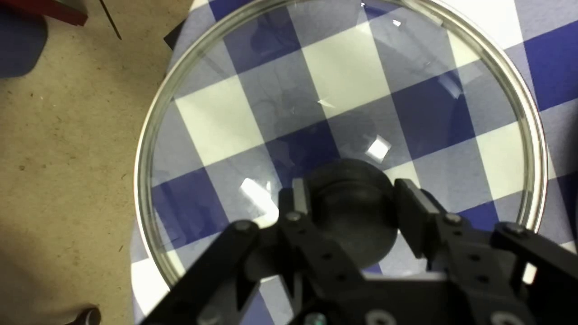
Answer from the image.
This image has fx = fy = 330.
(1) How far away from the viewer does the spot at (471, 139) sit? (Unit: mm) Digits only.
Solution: 205
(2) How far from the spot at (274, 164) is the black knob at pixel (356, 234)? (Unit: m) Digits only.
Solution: 0.072
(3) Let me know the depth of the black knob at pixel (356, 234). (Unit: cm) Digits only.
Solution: 16.5
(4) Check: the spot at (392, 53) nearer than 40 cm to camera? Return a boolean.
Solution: True
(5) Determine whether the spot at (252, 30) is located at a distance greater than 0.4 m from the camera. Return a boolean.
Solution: False
